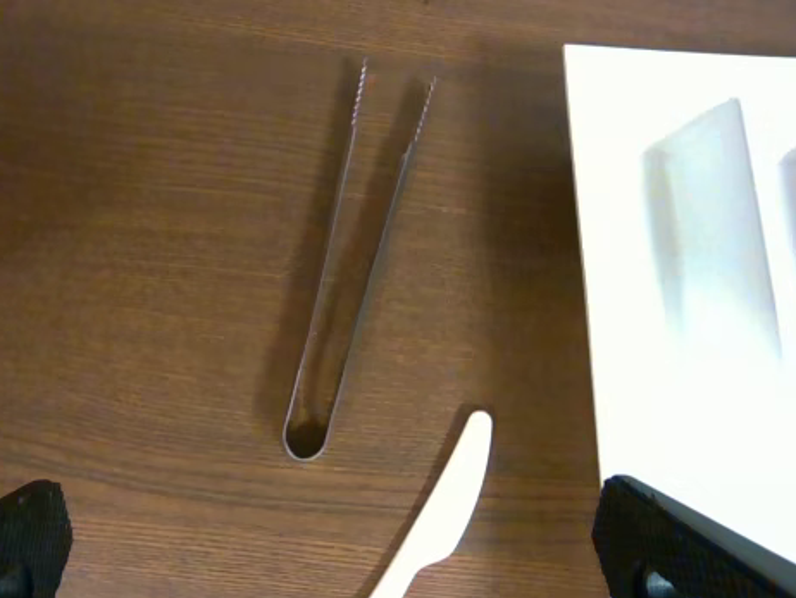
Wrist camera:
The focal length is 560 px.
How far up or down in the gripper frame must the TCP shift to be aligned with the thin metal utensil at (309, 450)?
Go 11.4 centimetres down.
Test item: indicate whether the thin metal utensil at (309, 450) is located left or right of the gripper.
Left, I think.
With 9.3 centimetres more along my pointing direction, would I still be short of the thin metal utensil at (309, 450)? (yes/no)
Yes
